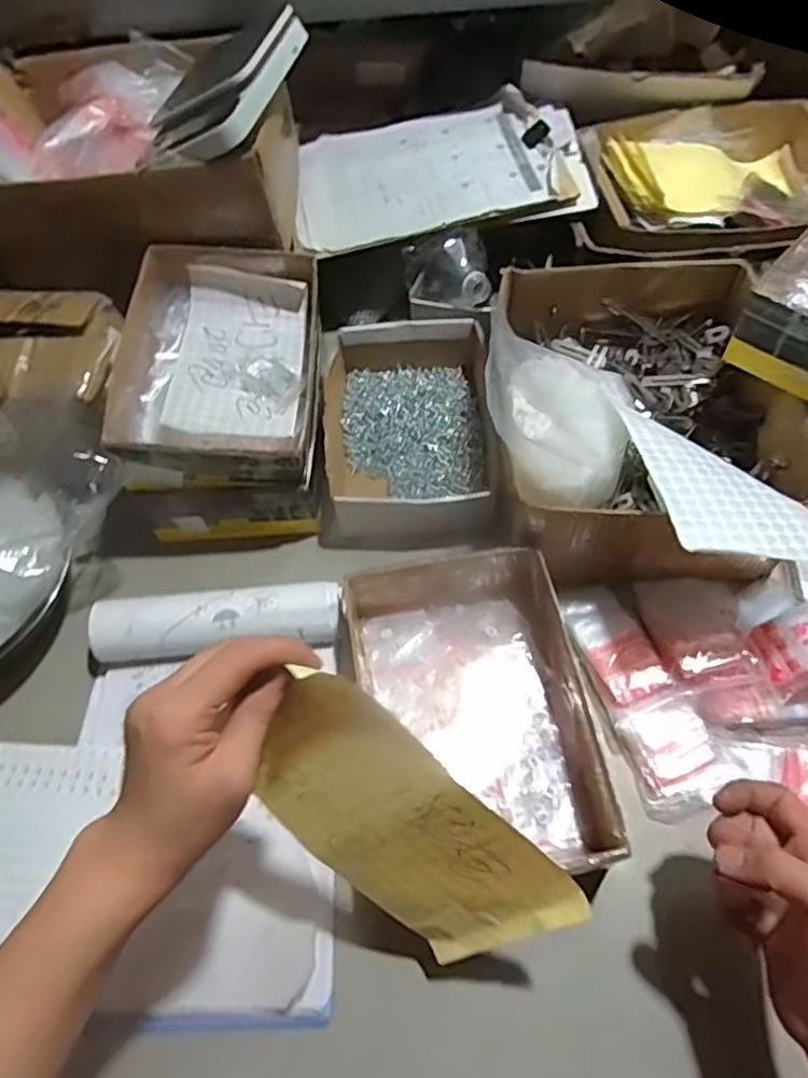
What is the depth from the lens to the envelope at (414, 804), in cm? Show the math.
Opposite edges: (287, 666), (574, 925)
Physical size across the line of sight ≈ 23.1 cm
Size in pixels = √((574 − 287)² + (925 − 666)²) = 387 px
Focal length ≈ 650 px
Distance from the camera = focal length × physical size ÷ size in pixels = 650 × 23.1 ÷ 387 = 38.8 cm
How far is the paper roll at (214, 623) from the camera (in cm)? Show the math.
Opposite edges: (87, 636), (339, 613)
Physical size across the line of sight ≈ 22.7 cm
Size in pixels = √((339 − 87)² + (636 − 613)²) = 253 px
Distance from the camera = focal length × physical size ÷ size in pixels = 650 × 22.7 ÷ 253 = 58.3 cm
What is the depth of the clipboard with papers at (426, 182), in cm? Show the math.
Opposite edges: (297, 193), (579, 144)
Physical size across the line of sight ≈ 34.4 cm
Size in pixels = √((579 − 297)² + (193 − 144)²) = 286 px
Distance from the camera = focal length × physical size ÷ size in pixels = 650 × 34.4 ÷ 286 = 78.2 cm
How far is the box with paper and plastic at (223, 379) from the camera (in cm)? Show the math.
Opposite edges: (209, 247), (209, 477)
Physical size across the line of sight ≈ 22.7 cm
Size in pixels = 477 − 247 = 230 px
Distance from the camera = focal length × physical size ÷ size in pixels = 650 × 22.7 ÷ 230 = 64.2 cm
